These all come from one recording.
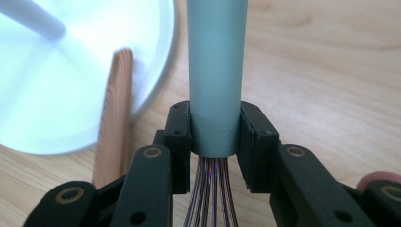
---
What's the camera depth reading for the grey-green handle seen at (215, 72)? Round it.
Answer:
roughly 8 cm
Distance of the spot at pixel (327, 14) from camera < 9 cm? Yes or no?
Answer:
no
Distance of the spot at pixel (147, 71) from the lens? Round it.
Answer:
roughly 17 cm
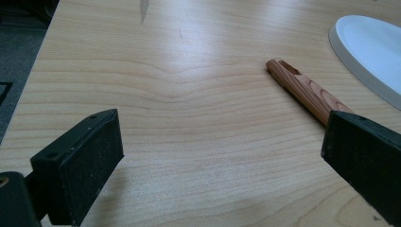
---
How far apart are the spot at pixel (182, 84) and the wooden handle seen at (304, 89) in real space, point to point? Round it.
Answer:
roughly 10 cm
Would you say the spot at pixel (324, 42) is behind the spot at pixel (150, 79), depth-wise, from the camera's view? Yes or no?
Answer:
yes
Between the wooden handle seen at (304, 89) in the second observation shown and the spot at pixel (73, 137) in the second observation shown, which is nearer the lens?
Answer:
the spot at pixel (73, 137) in the second observation shown
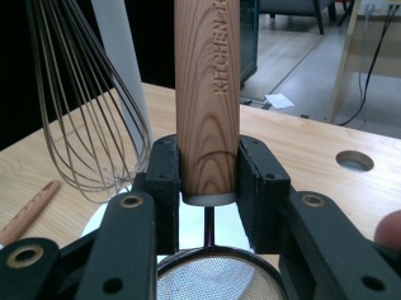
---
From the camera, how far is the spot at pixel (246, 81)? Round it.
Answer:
roughly 218 cm
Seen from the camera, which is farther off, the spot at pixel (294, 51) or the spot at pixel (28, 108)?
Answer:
the spot at pixel (294, 51)
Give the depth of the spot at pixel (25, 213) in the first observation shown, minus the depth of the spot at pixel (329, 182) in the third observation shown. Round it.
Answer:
-20 cm
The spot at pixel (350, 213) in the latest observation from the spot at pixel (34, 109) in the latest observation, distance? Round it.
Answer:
roughly 124 cm
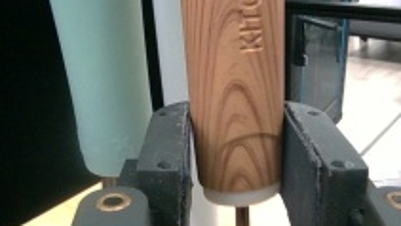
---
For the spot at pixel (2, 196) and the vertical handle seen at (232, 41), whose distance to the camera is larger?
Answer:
the spot at pixel (2, 196)
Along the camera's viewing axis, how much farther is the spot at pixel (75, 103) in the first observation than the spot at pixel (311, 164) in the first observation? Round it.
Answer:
roughly 11 cm
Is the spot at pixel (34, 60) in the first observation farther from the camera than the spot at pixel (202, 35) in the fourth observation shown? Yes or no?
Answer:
yes
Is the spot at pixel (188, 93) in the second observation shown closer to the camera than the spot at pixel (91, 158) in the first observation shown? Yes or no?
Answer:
yes
